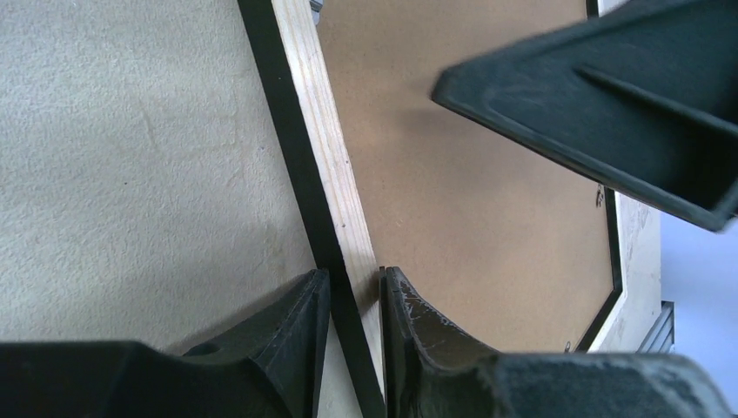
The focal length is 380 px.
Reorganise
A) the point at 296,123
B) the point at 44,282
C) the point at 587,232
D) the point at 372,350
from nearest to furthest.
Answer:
the point at 44,282 < the point at 296,123 < the point at 372,350 < the point at 587,232

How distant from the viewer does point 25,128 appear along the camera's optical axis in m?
0.093

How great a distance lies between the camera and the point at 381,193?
17.1 cm

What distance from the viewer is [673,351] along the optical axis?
63.0cm

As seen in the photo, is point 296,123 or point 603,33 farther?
point 296,123

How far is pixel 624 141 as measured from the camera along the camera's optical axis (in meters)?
0.104

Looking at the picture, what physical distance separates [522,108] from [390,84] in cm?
7.9

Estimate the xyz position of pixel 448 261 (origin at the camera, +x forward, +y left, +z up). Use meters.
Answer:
(0.206, -0.041, -0.027)

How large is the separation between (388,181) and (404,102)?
0.039 m

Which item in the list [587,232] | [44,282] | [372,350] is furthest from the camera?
[587,232]

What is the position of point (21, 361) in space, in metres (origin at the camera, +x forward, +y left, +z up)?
(0.032, 0.031, -0.013)

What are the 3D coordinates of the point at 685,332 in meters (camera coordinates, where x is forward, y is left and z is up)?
(0.627, -0.527, -0.202)

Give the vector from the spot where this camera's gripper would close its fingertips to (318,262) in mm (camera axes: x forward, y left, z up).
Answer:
(3, 15, 5)

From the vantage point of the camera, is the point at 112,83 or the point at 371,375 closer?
the point at 112,83

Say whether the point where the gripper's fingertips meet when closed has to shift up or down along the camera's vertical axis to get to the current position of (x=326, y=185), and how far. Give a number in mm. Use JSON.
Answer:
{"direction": "up", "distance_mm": 35}

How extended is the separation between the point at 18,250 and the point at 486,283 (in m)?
0.215

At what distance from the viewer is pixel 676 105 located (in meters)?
0.097

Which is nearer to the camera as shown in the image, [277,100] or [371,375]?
[277,100]

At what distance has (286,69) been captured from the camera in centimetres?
12.8

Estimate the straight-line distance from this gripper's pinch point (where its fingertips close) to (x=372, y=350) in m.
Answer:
0.035

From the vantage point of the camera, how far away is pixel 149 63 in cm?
11.1

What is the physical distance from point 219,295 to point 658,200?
0.135 m

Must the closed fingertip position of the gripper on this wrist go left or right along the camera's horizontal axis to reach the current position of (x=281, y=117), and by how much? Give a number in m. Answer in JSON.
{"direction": "left", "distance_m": 0.026}

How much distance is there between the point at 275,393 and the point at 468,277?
171 millimetres

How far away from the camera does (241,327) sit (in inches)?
3.38

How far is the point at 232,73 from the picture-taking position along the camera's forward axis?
128mm

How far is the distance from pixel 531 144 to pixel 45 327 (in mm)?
141
